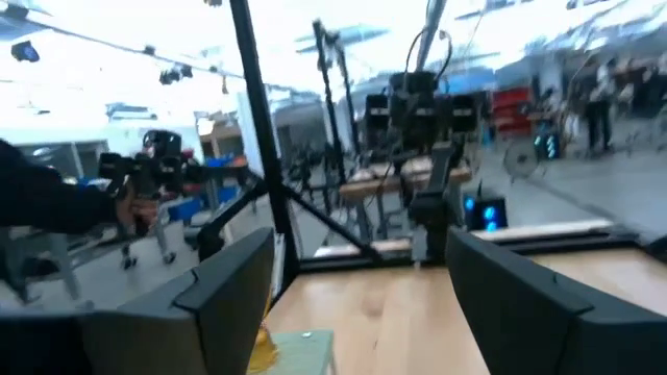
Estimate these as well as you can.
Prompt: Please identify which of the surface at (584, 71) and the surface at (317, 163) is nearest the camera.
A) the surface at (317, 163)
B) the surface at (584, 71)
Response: A) the surface at (317, 163)

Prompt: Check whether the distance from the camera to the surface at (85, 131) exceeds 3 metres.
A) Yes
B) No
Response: A) Yes

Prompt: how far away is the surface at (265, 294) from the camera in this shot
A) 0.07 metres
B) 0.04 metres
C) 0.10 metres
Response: C) 0.10 metres

